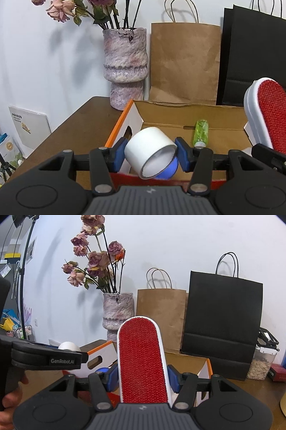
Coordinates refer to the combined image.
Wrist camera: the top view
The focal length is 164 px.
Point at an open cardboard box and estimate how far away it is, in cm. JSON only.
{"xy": [218, 127], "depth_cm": 40.2}
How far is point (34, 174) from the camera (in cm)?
5.7
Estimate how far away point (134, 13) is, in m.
0.468
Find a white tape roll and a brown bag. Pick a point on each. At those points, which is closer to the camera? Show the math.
White tape roll: at (150, 151), depth ≈ 12.1 cm
Brown bag: at (185, 63), depth ≈ 44.2 cm
Compare the depths: 12.1 < 44.2
Closer to the camera: white tape roll
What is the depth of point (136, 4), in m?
0.457
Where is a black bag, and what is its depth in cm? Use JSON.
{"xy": [262, 57], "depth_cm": 35.1}
